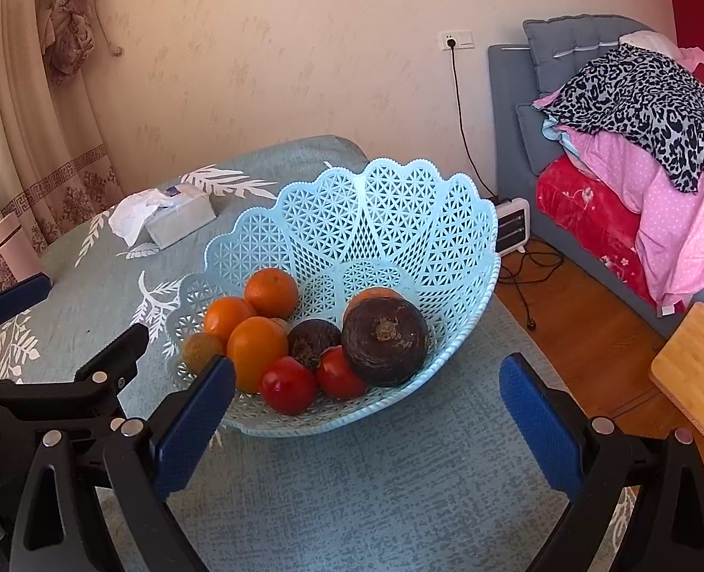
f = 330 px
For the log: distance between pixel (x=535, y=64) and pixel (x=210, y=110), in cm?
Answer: roughly 141.1cm
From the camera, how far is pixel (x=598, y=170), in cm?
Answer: The depth is 91.9cm.
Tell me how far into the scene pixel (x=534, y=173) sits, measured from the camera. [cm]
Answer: Depth: 126.0cm.
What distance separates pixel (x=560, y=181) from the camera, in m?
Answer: Approximately 1.100m.
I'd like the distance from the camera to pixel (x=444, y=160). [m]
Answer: I'd estimate 1.426m.
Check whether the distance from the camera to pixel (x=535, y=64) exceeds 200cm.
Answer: nope
